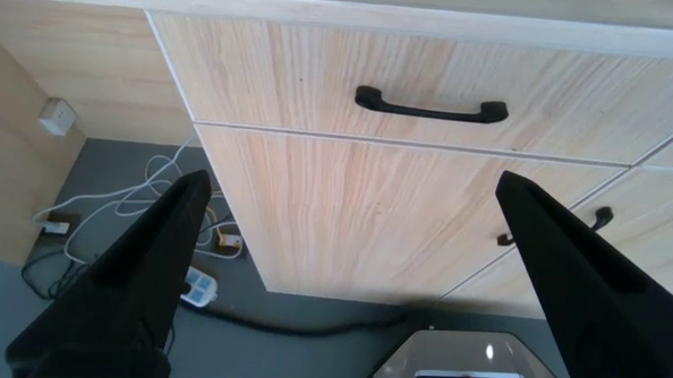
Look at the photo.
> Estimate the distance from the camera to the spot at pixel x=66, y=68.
35.1 in.
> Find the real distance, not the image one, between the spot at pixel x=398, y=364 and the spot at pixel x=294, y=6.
29.7 in.
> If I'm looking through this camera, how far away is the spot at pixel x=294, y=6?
9.7 in.
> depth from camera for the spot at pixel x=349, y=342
37.1 in.
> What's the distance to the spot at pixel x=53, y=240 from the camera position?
38.5 in.
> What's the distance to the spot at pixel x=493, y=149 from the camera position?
14.7 in.
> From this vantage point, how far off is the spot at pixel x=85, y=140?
43.9 in.
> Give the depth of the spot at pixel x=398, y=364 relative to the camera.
31.1 in.
